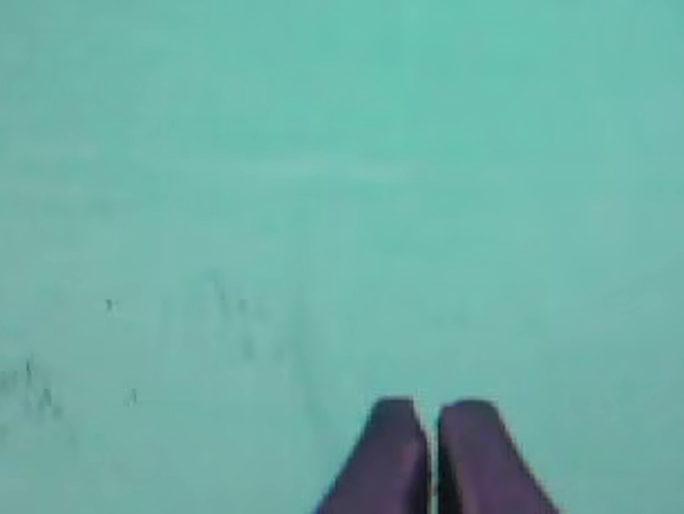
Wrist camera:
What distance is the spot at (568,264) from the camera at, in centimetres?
Its depth is about 35.7 cm.
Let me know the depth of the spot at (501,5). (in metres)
I'd say 0.490 m.
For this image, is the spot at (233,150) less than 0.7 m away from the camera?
Yes.
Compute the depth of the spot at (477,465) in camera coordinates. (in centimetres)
Close to 9.9 cm.
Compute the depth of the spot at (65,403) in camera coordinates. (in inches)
Approximately 13.4 in.
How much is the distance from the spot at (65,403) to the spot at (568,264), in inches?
Around 6.4 in.
